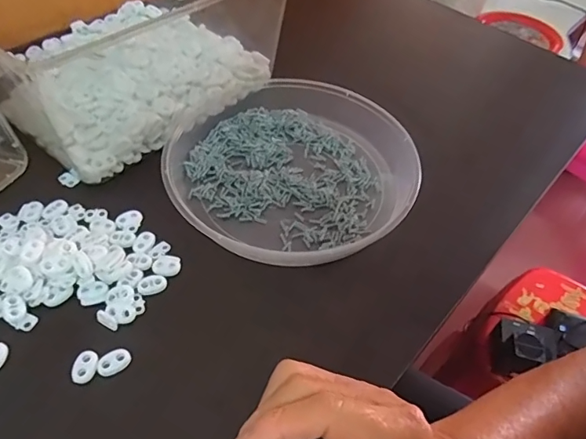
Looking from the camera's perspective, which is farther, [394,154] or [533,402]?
[394,154]

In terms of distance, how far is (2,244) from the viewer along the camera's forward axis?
1.307 ft

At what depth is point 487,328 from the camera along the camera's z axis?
734 mm

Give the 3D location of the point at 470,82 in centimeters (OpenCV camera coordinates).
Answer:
(29.9, -23.1, 78.5)

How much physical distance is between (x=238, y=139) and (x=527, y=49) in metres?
0.472

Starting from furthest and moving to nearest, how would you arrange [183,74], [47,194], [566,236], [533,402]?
[566,236], [183,74], [47,194], [533,402]

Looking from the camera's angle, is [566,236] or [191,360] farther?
[566,236]

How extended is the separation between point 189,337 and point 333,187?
193 millimetres

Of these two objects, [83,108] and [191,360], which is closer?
[191,360]

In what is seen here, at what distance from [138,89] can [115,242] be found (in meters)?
0.164

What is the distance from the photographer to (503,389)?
31.6 centimetres

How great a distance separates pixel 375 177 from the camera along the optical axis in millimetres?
476

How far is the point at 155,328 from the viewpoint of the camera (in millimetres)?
373

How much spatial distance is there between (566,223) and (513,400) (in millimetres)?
1436

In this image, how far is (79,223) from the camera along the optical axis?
0.422m

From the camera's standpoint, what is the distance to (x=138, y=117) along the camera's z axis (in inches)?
18.11

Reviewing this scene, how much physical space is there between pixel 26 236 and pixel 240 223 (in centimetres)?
17.6

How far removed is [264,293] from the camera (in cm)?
39.7

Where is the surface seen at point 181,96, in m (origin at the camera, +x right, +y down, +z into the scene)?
(-0.114, -0.126, 0.490)

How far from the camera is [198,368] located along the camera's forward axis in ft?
1.236

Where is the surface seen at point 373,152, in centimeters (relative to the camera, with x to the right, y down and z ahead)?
(8.5, -7.1, 49.9)

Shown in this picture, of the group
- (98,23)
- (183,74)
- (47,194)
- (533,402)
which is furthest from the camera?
(98,23)

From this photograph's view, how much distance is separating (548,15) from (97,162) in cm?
100.0
